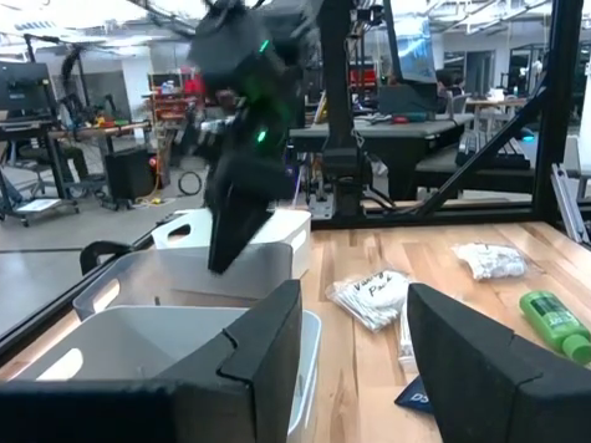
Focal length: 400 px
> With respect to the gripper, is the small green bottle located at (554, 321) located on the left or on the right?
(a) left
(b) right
b
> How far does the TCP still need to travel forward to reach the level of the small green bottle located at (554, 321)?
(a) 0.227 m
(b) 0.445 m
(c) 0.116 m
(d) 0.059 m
a
